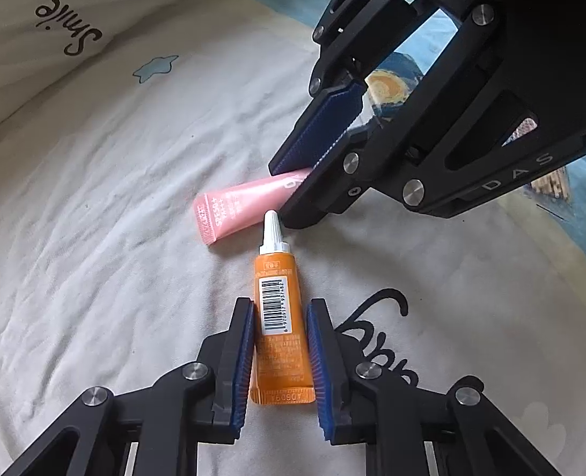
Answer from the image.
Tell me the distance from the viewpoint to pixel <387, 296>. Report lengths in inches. The camera is 5.2 in from pixel <387, 296>.
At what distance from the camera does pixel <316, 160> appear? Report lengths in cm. 14.3 cm or so.
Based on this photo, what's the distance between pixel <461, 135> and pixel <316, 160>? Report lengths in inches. It's about 3.1 in.
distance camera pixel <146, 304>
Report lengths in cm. It's roughly 13.3 cm from the lens.
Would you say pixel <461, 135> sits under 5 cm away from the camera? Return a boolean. false
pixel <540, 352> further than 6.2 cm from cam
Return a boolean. true
